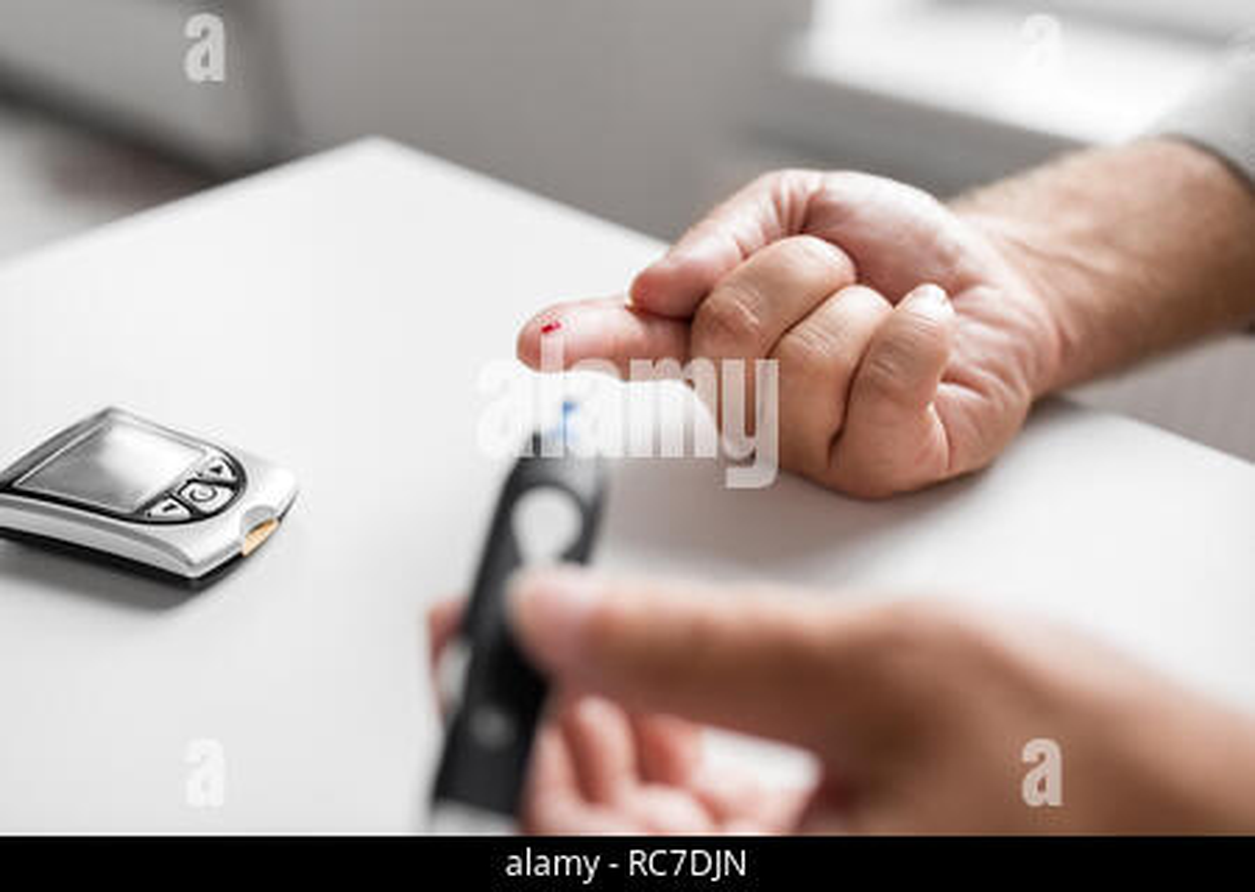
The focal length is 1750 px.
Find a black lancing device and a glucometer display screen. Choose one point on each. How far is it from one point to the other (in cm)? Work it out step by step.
Black lancing device: at (492, 648), depth ≈ 35.8 cm
Glucometer display screen: at (112, 469), depth ≈ 47.6 cm
Offset in the image plane ≈ 11.7 cm
Depth offset = 47.6 - 35.8 = 11.8 cm
Straight-line distance = sqrt(offset in the image plane^2 + depth offset^2) = sqrt(11.7^2 + 11.8^2) = 16.6 cm
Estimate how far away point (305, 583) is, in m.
0.464
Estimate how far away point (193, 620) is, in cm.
45.1
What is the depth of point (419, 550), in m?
0.477
